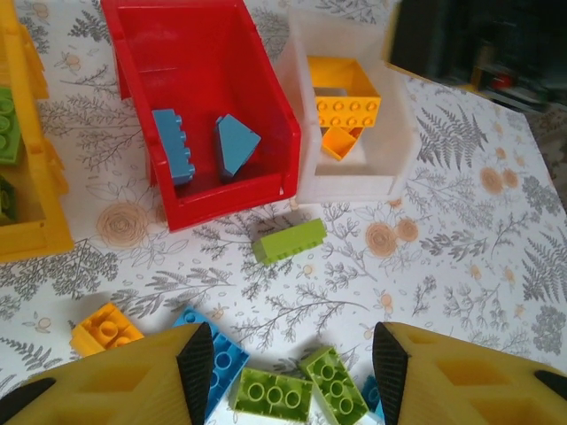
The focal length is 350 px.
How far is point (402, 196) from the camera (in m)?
0.412
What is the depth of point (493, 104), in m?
0.529
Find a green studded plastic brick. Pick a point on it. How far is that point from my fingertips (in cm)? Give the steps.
Where the fingertips would meet: at (293, 339), depth ≈ 9.4 cm
Green studded plastic brick: at (270, 394), depth ≈ 27.8 cm
Ahead = object depth − fingertip depth = 27.8 − 9.4 = 18.4 cm
Right of the fingertips ≈ -1.5 cm
Down from the fingertips ≈ 11.3 cm
Total distance = √(ahead² + right² + down²) = √(18.4² + (-1.5)² + 11.3²) = 21.6 cm
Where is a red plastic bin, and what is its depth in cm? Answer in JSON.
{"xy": [177, 53], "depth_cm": 33.0}
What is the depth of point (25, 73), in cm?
22.6
